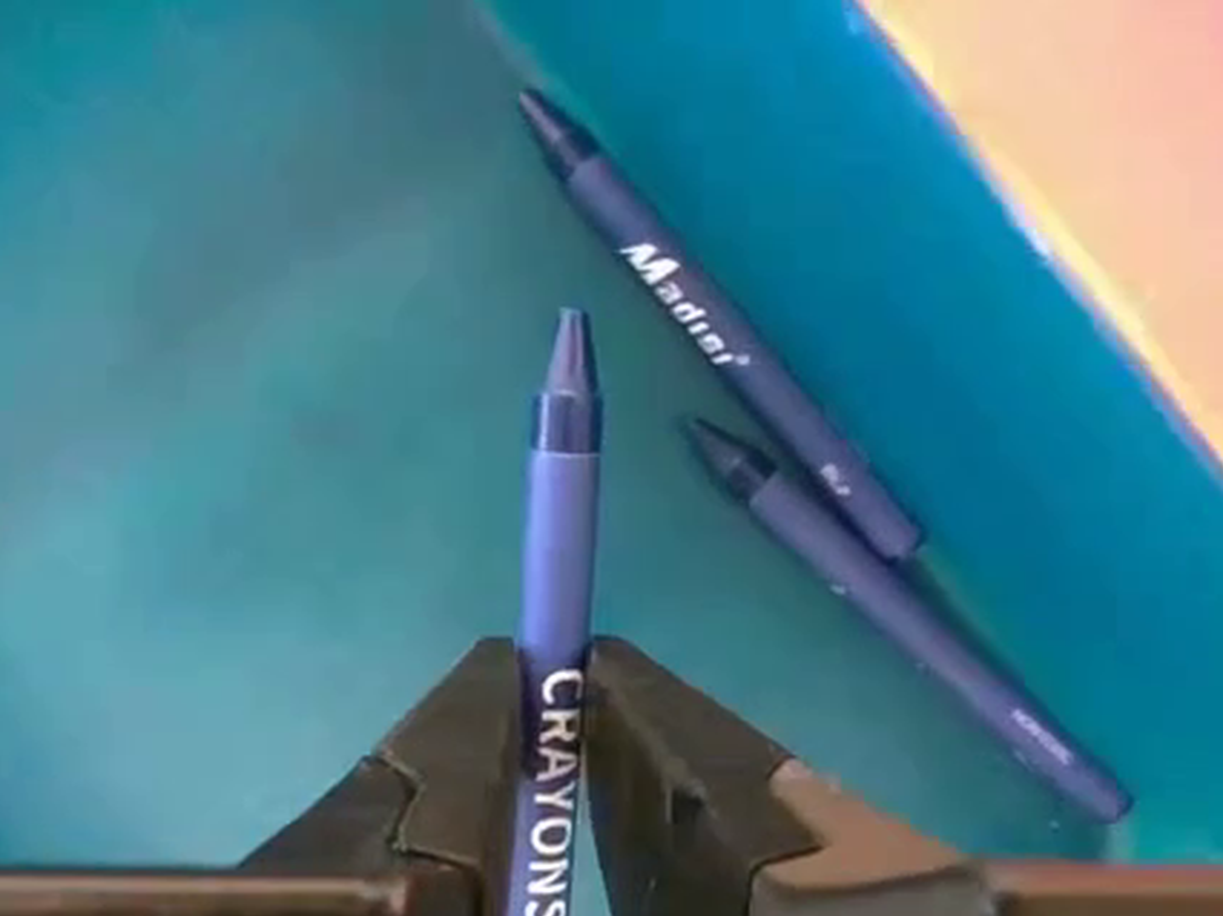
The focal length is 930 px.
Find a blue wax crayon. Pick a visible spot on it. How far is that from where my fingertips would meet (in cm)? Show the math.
Where the fingertips would meet: pixel (566, 685), depth ≈ 11.0 cm
Blue wax crayon: pixel (618, 211), depth ≈ 13.5 cm
Forward = object depth − fingertip depth = 13.5 − 11.0 = 2.5 cm
Right of the fingertips ≈ 1.0 cm
Down from the fingertips ≈ -6.4 cm
Straight-line distance = √(forward² + right² + down²) = √(2.5² + 1.0² + (-6.4)²) = 6.9 cm
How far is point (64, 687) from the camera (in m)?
0.153
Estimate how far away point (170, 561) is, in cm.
15.0
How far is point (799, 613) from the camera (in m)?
0.144
